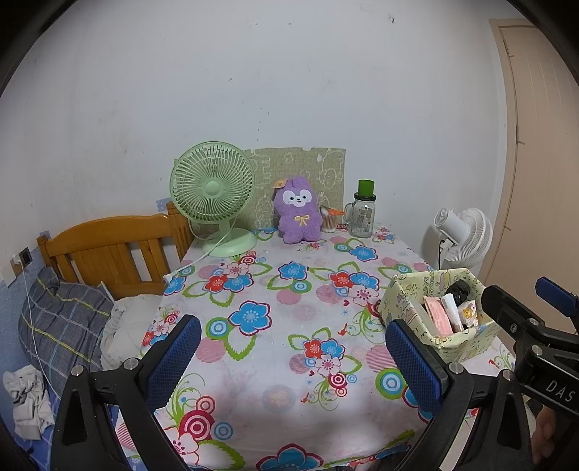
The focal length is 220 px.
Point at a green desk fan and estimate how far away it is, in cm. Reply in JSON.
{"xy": [212, 177], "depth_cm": 48.6}
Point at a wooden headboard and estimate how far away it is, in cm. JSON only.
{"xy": [103, 262], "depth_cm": 70.3}
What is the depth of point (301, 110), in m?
0.632
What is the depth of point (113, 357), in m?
0.388
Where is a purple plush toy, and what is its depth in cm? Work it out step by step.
Pixel: (294, 203)
Endpoints: (279, 214), (317, 206)
Span in pixels = sqrt((317 - 279)^2 + (214 - 206)^2) = 39 px
Physical span ≈ 12.4 cm
Depth = focal length * physical span / span in pixels = 220 * 12.4 / 39 = 69.9 cm
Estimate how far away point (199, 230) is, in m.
0.775
